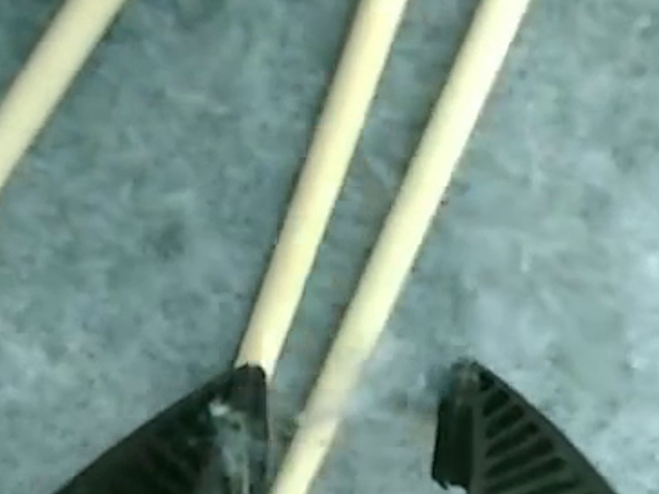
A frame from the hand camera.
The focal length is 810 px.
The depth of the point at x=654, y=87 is 0.12 m.
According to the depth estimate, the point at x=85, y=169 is 0.12 m from the camera.
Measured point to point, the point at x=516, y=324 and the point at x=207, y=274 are 0.05 m apart.
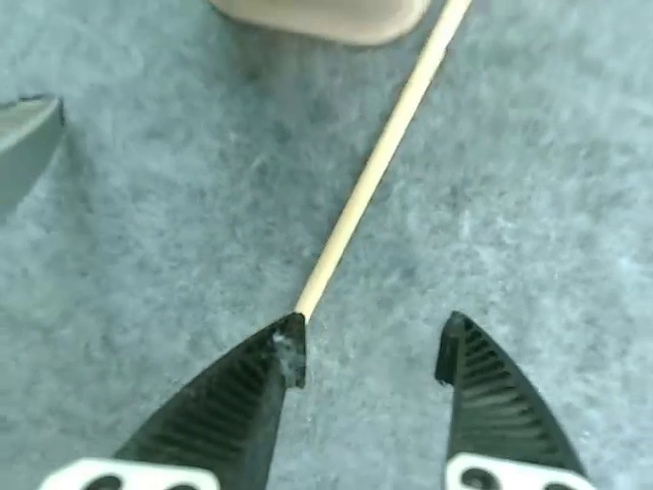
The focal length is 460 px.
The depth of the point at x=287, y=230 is 0.16 m.
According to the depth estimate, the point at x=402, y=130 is 0.15 m from the camera.
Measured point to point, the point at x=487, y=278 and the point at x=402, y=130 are 0.05 m apart.
